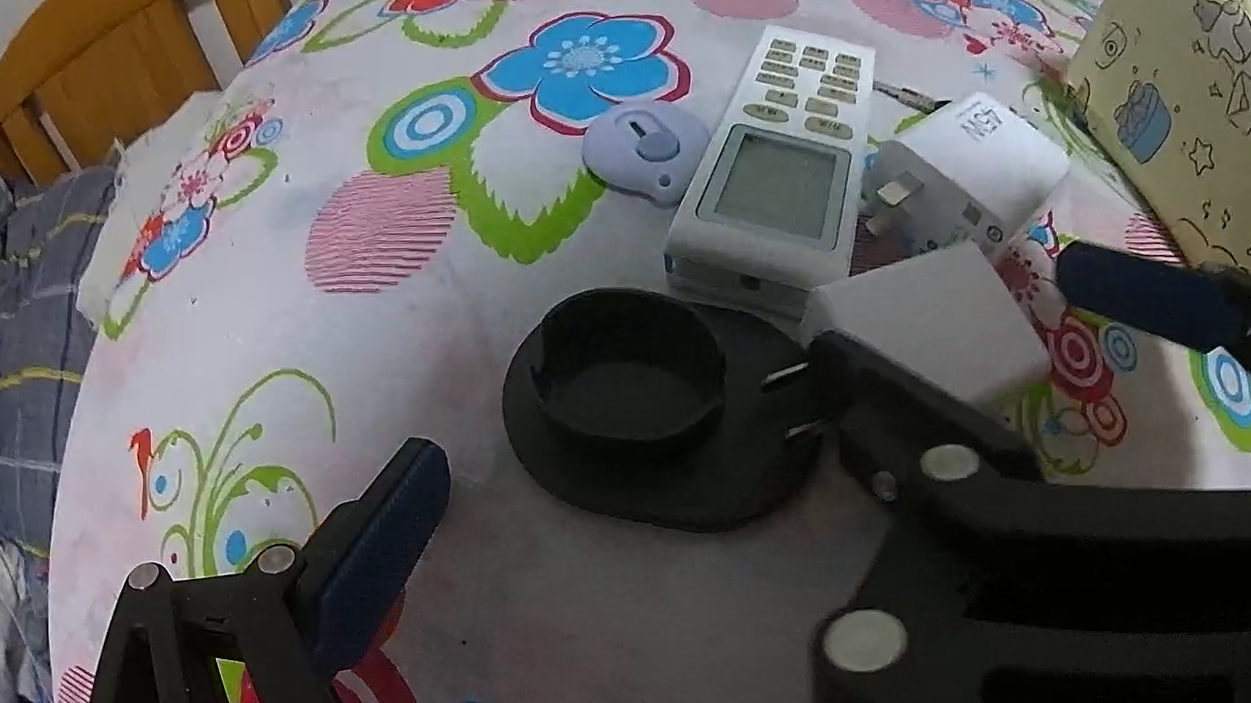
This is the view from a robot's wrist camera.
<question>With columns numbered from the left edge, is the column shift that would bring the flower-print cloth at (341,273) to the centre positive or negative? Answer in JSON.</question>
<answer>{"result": "positive"}</answer>
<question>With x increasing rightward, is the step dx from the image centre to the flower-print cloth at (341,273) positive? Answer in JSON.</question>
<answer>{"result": "no"}</answer>
